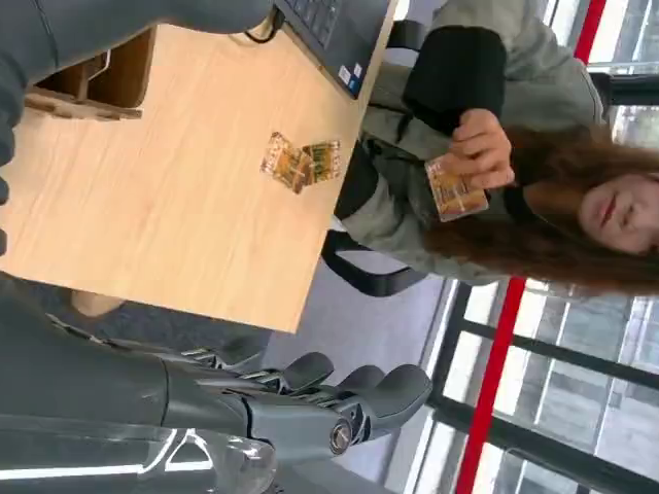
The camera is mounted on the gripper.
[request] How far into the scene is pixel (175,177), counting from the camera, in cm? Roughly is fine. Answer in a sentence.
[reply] Looking through the camera, pixel (175,177) is about 44 cm away.
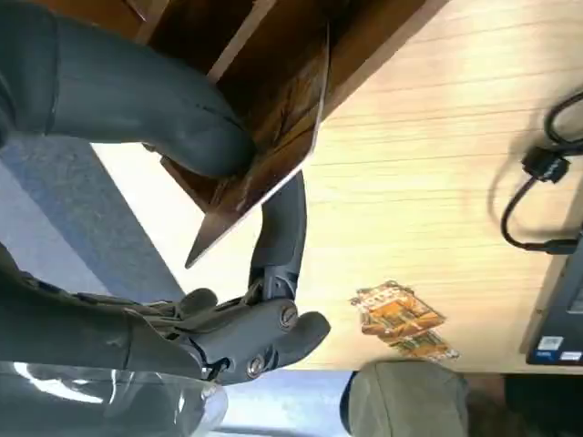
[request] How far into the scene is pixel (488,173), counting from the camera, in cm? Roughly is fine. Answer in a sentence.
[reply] Looking through the camera, pixel (488,173) is about 29 cm away.
